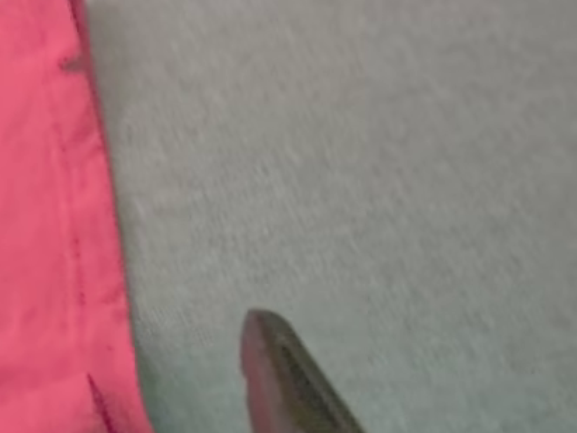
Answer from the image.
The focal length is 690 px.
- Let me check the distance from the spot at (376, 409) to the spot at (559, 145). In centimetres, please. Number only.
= 9.3
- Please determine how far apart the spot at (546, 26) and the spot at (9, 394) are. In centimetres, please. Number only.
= 19.5
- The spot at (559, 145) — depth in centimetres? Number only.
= 21.9
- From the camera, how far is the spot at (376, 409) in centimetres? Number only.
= 17.6
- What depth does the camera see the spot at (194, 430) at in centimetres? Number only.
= 17.0
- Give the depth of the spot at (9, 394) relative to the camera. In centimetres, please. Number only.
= 16.1
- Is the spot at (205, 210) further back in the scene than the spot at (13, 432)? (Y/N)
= Y
